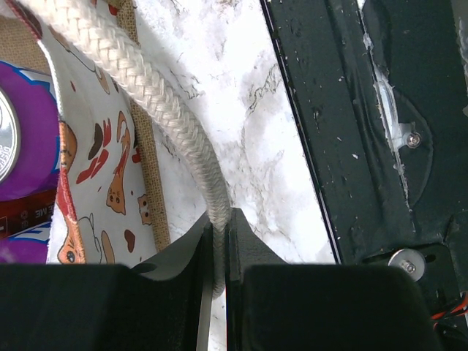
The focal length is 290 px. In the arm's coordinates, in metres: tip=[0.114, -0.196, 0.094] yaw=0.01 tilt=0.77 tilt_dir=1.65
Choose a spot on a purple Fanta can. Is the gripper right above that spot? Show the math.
Purple Fanta can: pixel (30, 140)
Going straight down, the gripper lands at: (233, 191)
Error right in the image ≈ -0.079 m
Error up in the image ≈ 0.038 m
Image right, in the arm's axes = (cos(yaw), sin(yaw)) = (cos(0.01), sin(0.01)) = (1.000, 0.010)
Image up, in the arm's axes = (-sin(yaw), cos(yaw)) = (-0.010, 1.000)
Move = error right × image right + error up × image up = -0.079 × (1.000, 0.010) + 0.038 × (-0.010, 1.000) = (-0.079, 0.037) m
Target = tip + move = (0.114, -0.196) + (-0.079, 0.037) = (0.035, -0.159) m
Length of the move = √((-0.079)² + 0.037²) = 0.087 m
Lined up (within 0.02 m)? 0.087 ≥ 0.02, so no
